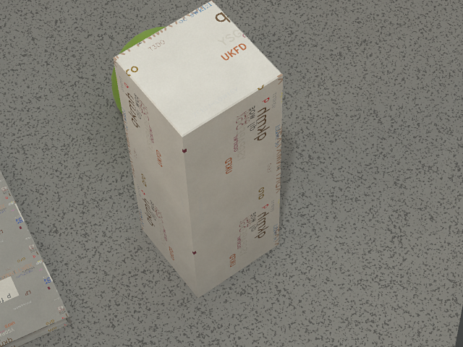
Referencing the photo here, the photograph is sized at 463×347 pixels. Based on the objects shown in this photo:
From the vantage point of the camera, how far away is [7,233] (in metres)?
0.840

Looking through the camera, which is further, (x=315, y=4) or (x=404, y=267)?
(x=315, y=4)

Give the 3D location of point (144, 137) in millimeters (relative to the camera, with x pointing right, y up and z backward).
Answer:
(-51, 21, -721)

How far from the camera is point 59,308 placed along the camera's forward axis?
0.810 metres

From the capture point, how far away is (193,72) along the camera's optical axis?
679mm

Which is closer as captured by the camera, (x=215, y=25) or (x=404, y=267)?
(x=215, y=25)

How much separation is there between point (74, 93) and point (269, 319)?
23.1 cm

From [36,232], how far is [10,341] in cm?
8.7

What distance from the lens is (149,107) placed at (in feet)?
2.229

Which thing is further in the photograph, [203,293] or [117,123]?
[117,123]

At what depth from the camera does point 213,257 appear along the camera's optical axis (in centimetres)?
79.3

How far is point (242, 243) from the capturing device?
806 millimetres

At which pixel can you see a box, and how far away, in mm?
[204, 144], 679 mm

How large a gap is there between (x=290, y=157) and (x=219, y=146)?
19.6cm

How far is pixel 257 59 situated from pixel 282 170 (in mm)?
203

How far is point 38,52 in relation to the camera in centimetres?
93.5

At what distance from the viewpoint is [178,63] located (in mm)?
683

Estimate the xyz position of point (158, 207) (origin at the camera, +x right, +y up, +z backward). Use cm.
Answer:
(-4.6, -2.2, -78.3)
